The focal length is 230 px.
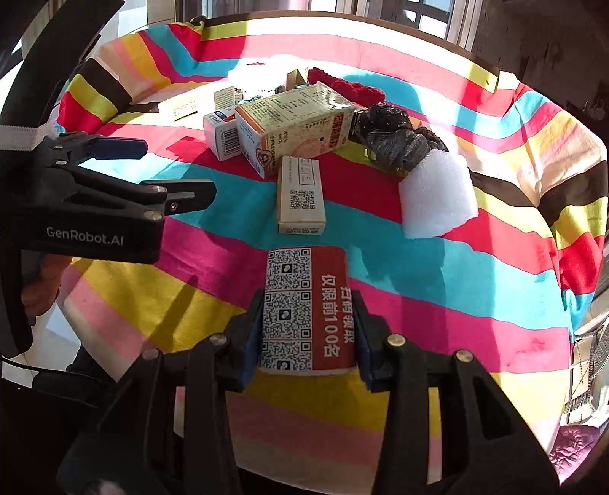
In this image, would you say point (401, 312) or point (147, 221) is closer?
point (147, 221)

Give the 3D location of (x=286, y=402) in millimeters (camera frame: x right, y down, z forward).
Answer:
(-10, 81, 93)

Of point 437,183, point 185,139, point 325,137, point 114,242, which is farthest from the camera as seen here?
point 185,139

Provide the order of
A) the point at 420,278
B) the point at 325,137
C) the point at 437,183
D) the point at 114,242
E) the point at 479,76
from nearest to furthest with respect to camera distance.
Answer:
the point at 114,242 → the point at 437,183 → the point at 420,278 → the point at 325,137 → the point at 479,76

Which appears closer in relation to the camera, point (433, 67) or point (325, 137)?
point (325, 137)

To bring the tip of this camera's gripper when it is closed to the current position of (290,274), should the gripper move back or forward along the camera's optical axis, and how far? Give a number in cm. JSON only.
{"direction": "back", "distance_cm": 2.6}

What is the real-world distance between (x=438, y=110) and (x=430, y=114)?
0.069 ft

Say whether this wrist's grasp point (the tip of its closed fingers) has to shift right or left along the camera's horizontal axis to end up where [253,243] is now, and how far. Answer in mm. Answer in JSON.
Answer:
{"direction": "left", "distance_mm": 37}

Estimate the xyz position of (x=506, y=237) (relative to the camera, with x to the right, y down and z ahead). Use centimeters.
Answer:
(20.5, 0.0, 17.8)

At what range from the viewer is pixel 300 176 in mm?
167

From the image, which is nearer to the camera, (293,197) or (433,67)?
(293,197)

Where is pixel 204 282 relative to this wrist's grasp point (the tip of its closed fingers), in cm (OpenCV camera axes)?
(-6.3, -0.9, 0.0)

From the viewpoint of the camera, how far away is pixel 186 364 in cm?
6.5

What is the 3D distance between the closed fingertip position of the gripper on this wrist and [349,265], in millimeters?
35

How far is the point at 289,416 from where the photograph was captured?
3.50 inches

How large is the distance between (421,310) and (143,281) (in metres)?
0.179

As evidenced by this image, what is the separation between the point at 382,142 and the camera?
158 mm

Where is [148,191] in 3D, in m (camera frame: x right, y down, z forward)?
(-0.072, -0.021, 0.087)

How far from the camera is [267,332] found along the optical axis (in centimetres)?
9.0

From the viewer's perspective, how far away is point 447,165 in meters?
0.118

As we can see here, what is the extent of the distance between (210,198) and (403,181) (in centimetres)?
13.0

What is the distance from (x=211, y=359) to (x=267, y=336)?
0.093ft

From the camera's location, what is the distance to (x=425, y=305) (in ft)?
0.427

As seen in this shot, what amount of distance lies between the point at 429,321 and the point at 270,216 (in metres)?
0.128

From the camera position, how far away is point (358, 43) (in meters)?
0.335

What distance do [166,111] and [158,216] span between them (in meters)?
0.327

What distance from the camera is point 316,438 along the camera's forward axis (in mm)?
82
